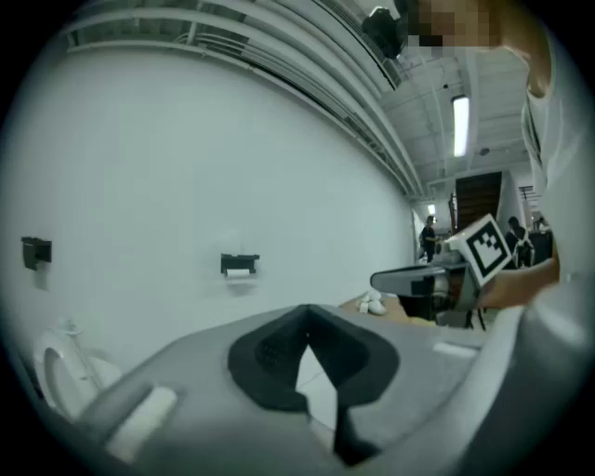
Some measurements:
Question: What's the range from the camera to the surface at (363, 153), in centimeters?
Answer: ~171.3cm

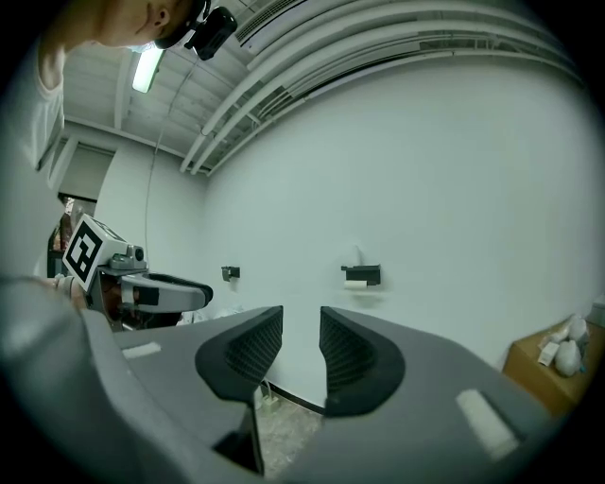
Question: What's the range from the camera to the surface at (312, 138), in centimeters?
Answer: ~95.3cm

